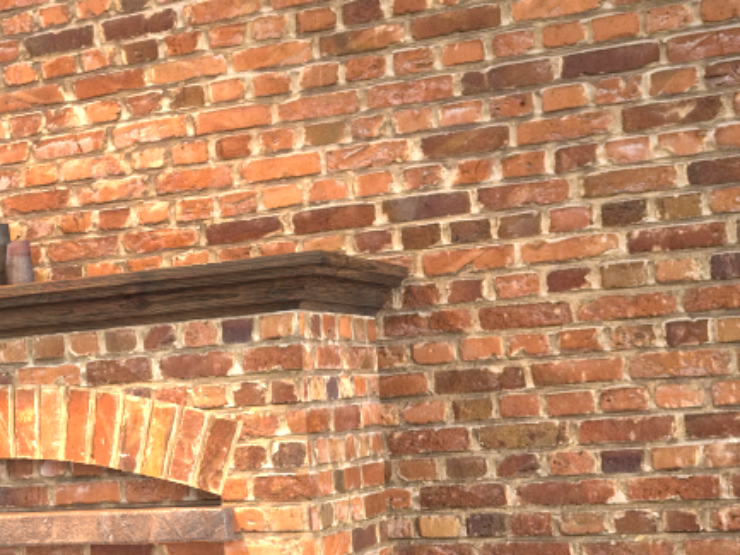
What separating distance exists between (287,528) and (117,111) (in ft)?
4.79

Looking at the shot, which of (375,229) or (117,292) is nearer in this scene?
(117,292)

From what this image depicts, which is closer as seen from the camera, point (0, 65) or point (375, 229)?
point (375, 229)

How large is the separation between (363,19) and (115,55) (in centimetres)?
75

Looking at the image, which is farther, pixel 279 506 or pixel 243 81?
pixel 243 81

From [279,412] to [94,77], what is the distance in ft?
4.46

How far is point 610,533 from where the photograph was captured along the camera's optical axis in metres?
3.89

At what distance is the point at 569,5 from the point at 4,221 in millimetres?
1743

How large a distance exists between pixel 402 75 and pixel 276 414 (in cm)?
104

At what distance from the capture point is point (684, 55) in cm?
391

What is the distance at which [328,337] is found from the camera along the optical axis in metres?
3.79

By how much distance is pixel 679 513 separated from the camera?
3835mm

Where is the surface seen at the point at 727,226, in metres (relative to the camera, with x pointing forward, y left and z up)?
(3.85, -0.86, 0.11)

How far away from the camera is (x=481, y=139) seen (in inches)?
160

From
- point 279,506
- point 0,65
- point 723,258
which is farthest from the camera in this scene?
point 0,65

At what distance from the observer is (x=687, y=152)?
12.8 ft

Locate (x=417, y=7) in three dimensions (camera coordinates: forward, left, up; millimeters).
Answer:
(4139, -117, 697)

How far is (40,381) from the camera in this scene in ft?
12.6

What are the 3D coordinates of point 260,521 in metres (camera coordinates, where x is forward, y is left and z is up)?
(3.62, 0.26, -0.59)

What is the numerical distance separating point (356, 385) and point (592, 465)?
0.63 meters

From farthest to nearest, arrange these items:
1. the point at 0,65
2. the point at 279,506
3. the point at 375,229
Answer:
the point at 0,65, the point at 375,229, the point at 279,506

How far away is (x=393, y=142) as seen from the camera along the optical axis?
414 cm

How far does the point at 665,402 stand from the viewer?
3864 mm
